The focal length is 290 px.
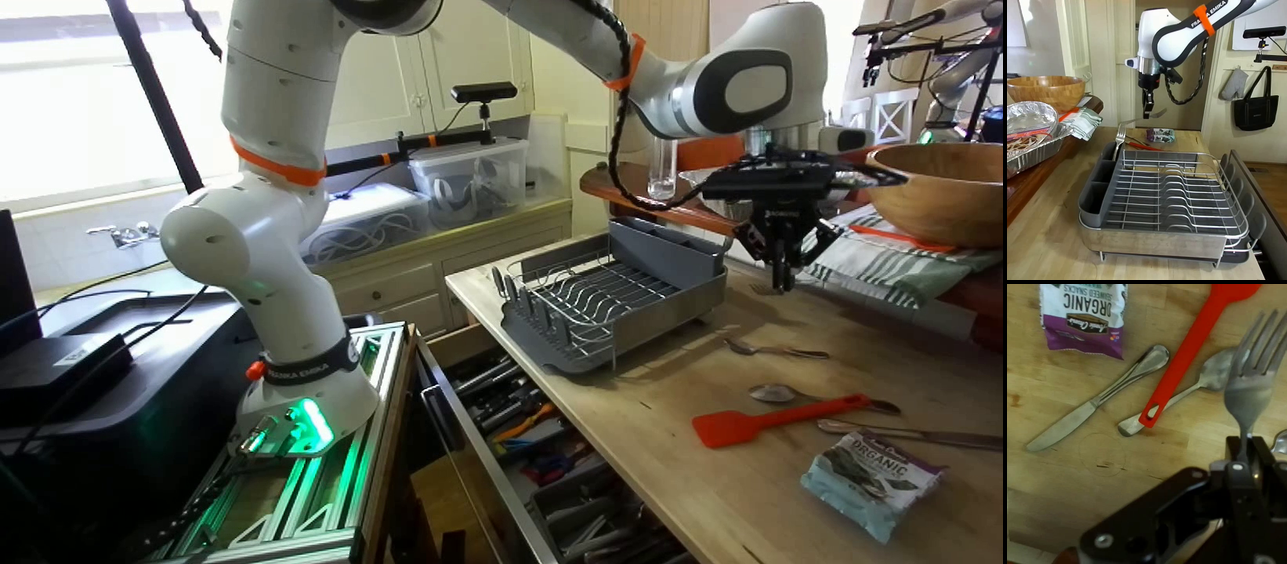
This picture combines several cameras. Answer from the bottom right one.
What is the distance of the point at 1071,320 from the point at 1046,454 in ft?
0.68

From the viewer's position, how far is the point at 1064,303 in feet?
1.01

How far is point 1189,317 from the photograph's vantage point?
0.31m

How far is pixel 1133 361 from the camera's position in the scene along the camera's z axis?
0.35 meters

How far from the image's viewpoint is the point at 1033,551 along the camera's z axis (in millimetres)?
520

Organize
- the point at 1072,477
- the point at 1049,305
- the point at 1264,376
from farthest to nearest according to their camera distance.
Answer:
the point at 1072,477 → the point at 1049,305 → the point at 1264,376

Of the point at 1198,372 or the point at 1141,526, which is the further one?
the point at 1198,372

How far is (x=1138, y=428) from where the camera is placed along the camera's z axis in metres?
0.37

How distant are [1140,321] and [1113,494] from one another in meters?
0.25

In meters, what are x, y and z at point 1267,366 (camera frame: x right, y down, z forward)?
(0.062, -0.030, 0.140)

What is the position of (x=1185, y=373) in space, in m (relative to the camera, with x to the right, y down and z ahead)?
(0.045, -0.059, 0.334)

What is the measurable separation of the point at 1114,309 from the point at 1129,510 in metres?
0.24

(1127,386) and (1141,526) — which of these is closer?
(1141,526)

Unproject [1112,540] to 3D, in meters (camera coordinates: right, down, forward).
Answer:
(-0.010, 0.034, 0.087)

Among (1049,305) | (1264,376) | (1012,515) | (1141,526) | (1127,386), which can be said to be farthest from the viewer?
(1012,515)

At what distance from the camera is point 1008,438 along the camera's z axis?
0.45 m

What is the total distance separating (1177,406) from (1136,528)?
0.893ft

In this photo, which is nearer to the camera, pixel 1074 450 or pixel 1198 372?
pixel 1198 372

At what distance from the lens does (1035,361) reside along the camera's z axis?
1.265 ft

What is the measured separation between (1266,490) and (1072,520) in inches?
15.89

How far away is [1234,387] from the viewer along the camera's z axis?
0.485 ft

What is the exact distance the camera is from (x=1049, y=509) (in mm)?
476

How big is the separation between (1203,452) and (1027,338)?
26.0 centimetres
